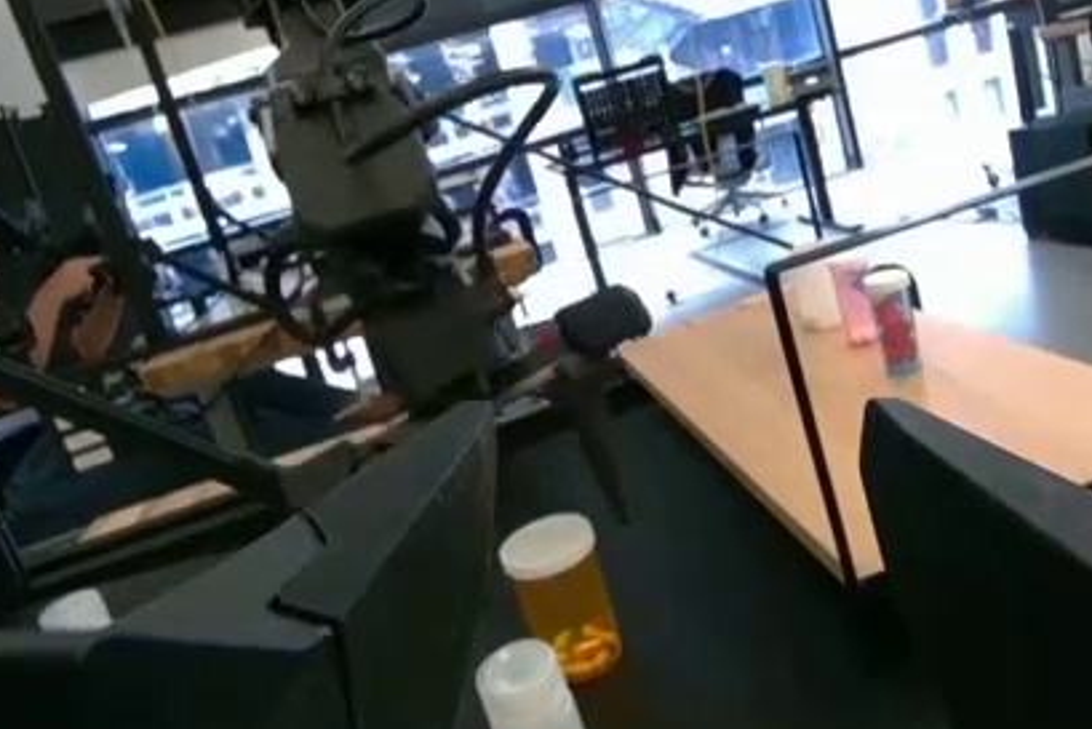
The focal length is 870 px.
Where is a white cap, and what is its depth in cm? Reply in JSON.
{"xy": [548, 546], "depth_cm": 40.0}
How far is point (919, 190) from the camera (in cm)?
377.1
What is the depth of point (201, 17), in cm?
371.4
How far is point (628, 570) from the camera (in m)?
0.482
